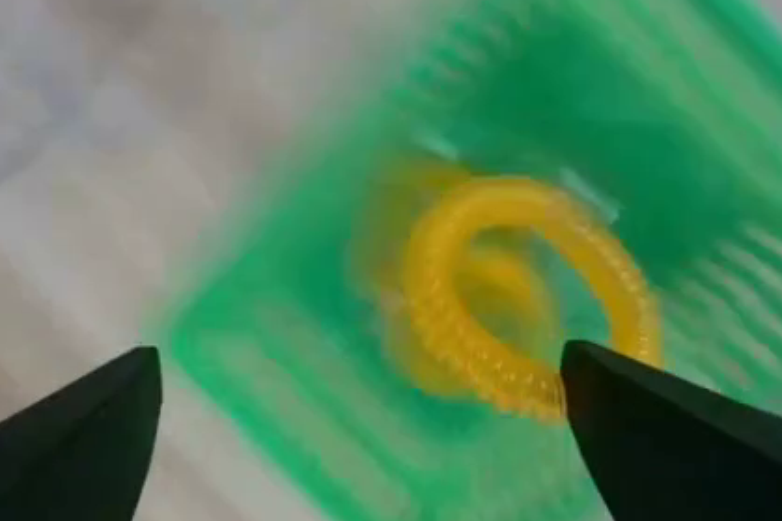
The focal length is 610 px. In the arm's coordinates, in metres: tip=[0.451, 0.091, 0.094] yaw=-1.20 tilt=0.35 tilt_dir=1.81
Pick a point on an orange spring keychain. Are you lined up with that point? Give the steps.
Orange spring keychain: pixel (523, 299)
Spot straight below the gripper: (456, 245)
Offset right in the picture ~ 0.023 m
Offset up in the picture ~ -0.012 m
Picture right, in the arm's axes = (cos(yaw), sin(yaw)) = (cos(-1.20), sin(-1.20)) = (0.362, -0.932)
Picture up, in the arm's axes = (-sin(yaw), cos(yaw)) = (0.932, 0.362)
Move = offset right * picture right + offset up * picture up = 0.023 * (0.362, -0.932) + (-0.012) * (0.932, 0.362) = (-0.003, -0.026) m
Goal = tip + move = (0.451, 0.091) + (-0.003, -0.026) = (0.448, 0.065) m
Length of the move = sqrt((-0.003)**2 + (-0.026)**2) = 0.026 m
Lined up (within 0.02 m)? 0.026 >= 0.02, so no
